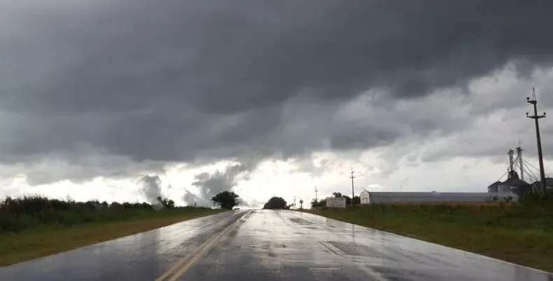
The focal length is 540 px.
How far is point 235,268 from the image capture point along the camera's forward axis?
559 inches

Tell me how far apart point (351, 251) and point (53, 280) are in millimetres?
10491

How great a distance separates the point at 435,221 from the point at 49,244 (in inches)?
1204

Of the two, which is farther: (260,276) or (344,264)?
(344,264)

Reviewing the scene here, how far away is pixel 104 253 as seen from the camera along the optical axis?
19.0 metres

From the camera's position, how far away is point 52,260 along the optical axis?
55.3 ft

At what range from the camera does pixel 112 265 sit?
14961 mm

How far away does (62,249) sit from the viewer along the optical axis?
21.2 m

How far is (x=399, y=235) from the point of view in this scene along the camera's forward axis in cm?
3130

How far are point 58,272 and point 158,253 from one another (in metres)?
5.18

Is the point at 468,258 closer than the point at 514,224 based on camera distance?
Yes

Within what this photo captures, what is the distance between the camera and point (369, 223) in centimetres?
4756

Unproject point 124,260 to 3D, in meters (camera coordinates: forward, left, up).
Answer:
(16.39, 4.58, -3.61)

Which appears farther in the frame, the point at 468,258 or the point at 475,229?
the point at 475,229

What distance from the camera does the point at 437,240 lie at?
26.7m

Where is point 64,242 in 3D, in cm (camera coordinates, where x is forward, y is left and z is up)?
(2538, 993, -474)

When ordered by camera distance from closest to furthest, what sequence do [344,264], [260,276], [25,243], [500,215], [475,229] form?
[260,276] → [344,264] → [25,243] → [475,229] → [500,215]

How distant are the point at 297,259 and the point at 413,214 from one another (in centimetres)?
4152

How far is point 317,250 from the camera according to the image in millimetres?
19750

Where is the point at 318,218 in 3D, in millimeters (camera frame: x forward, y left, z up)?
(59625, -4651, -8611)

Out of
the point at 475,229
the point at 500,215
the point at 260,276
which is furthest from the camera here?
the point at 500,215

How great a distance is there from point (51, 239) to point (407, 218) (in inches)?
1248

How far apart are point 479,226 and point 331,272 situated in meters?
24.6
